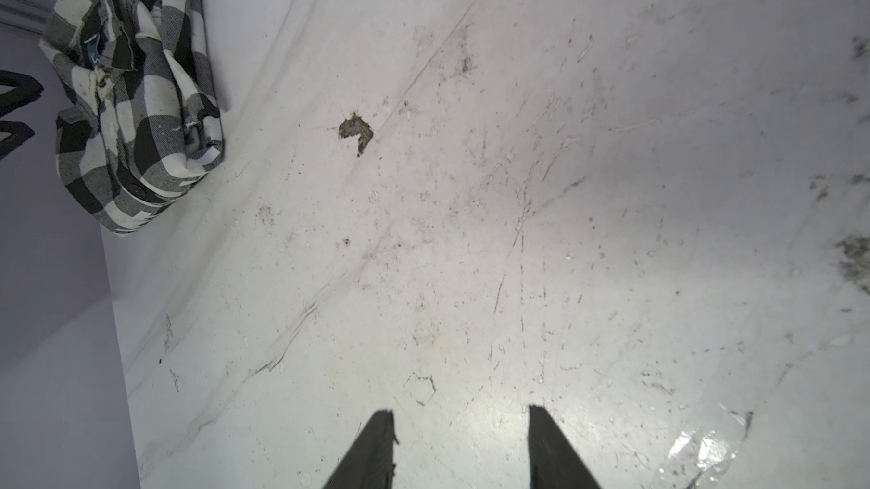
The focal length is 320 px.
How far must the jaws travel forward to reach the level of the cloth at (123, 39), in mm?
280 mm

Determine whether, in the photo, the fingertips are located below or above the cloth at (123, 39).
below

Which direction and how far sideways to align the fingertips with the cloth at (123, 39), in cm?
29.8 cm to the left

